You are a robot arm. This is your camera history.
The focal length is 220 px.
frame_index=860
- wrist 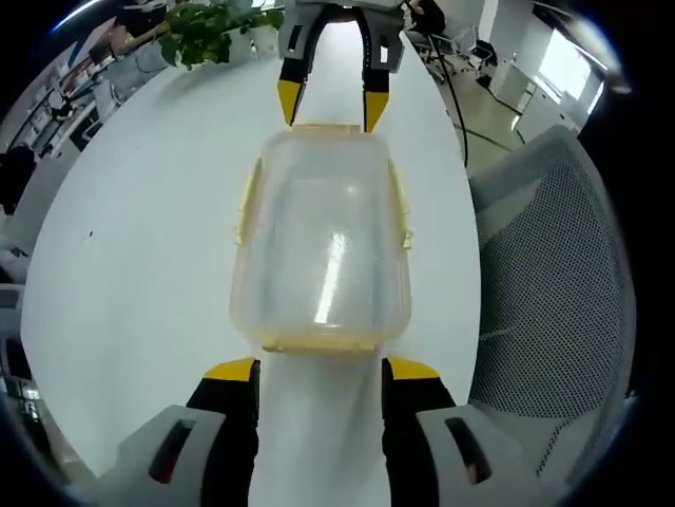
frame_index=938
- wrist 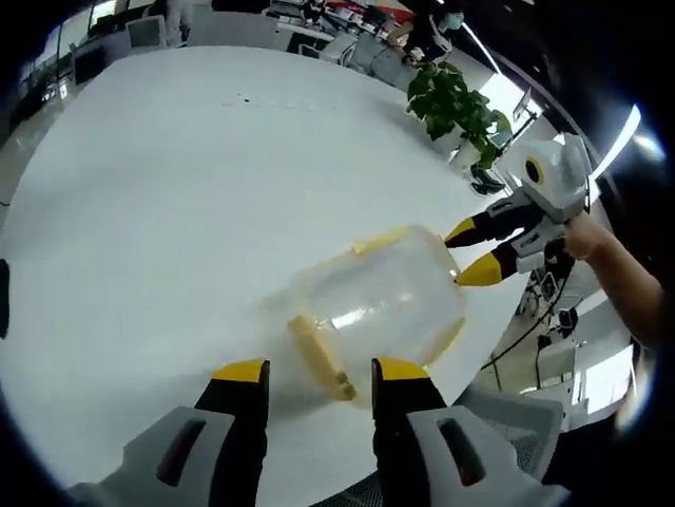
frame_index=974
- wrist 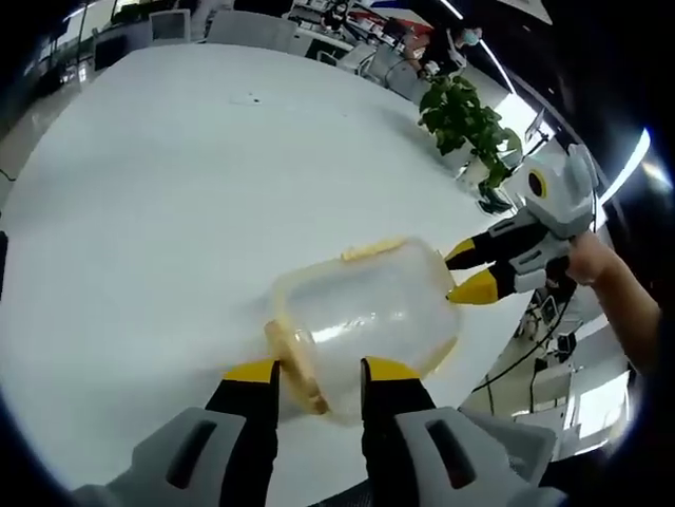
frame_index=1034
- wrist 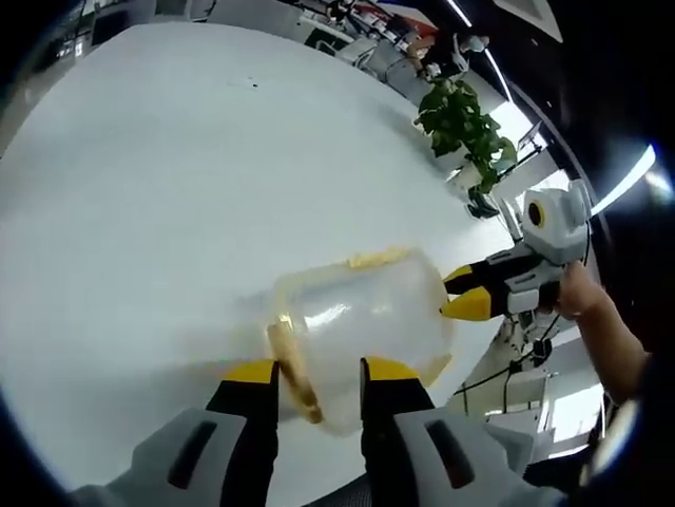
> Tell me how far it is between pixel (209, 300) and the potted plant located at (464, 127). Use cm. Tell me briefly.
Best guess: 68.9 cm.
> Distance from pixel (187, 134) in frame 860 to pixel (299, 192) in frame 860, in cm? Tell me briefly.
About 29.0 cm.
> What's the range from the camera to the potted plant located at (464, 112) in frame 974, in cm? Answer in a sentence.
It's about 45.9 cm away.
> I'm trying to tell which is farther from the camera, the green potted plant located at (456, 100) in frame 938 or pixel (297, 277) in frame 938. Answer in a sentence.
The green potted plant located at (456, 100) in frame 938 lies farther out.
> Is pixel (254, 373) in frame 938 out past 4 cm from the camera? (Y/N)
Y.
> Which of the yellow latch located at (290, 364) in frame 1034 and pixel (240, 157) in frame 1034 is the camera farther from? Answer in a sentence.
Pixel (240, 157) in frame 1034 is deeper.
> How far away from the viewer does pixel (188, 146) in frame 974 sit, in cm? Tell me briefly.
About 22.7 cm from the camera.
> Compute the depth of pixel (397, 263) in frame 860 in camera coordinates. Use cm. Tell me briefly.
Maybe 20.4 cm.
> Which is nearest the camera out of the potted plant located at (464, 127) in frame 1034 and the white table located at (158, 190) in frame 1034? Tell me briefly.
the white table
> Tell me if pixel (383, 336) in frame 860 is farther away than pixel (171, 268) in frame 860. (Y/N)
N.
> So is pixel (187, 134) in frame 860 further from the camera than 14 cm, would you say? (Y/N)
Y.
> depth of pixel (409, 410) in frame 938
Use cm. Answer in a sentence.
Its depth is about 6.3 cm.
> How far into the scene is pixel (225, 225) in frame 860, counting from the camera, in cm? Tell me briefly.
Close to 22.9 cm.
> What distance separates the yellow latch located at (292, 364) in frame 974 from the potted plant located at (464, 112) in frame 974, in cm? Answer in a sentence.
They're about 71.3 cm apart.
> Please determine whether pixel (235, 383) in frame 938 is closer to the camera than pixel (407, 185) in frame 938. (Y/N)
Y.
